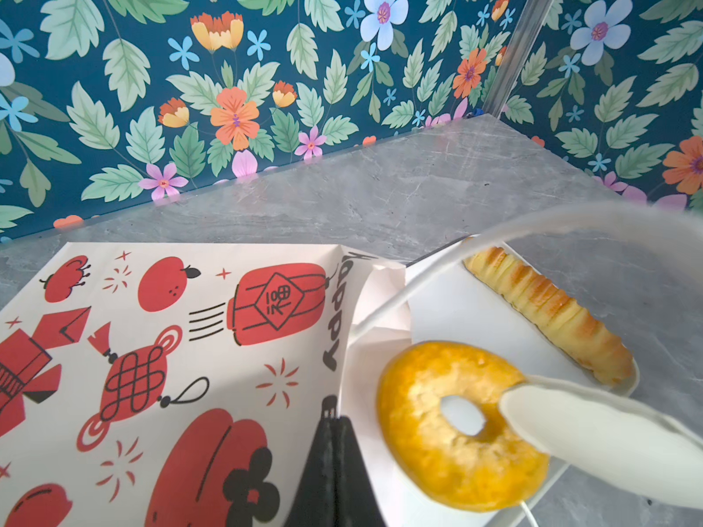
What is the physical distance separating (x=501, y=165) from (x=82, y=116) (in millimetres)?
634

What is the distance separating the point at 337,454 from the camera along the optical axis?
0.08 m

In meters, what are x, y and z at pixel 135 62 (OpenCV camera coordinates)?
(-0.249, -0.217, 0.329)

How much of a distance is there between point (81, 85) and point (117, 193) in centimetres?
12.9

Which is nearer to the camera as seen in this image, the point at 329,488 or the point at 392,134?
the point at 329,488

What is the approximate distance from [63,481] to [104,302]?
0.338 ft

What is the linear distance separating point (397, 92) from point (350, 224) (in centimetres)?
29.4

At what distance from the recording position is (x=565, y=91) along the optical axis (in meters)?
0.61

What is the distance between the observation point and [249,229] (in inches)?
15.53

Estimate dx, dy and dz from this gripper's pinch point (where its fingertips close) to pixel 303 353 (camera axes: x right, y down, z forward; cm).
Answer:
(-2.3, -0.2, 8.0)

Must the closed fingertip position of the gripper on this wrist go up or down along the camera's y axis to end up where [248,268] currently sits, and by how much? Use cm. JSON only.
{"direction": "up", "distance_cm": 4.9}

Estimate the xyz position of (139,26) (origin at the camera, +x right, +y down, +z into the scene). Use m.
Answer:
(-0.232, -0.243, 0.313)

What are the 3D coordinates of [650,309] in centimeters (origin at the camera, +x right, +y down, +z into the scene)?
(37.3, 5.4, 38.7)

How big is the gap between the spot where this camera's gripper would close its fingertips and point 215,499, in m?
0.09

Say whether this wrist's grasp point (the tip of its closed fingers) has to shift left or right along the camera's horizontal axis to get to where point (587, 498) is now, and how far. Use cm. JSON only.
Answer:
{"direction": "right", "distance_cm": 20.2}

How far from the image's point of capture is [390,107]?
0.57m

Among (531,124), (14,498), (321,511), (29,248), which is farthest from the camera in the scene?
(531,124)

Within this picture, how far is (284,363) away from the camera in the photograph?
0.563 ft

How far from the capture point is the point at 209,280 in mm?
212

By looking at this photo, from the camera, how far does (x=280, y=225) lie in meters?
0.41

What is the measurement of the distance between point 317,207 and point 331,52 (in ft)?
0.72

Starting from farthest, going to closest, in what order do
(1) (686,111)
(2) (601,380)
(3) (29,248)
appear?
(1) (686,111) > (3) (29,248) > (2) (601,380)

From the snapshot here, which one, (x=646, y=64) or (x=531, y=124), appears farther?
(x=531, y=124)

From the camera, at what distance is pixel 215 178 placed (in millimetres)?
465

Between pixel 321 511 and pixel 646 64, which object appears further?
pixel 646 64

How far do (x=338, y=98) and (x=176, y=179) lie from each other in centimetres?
28.8

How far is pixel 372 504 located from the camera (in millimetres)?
62
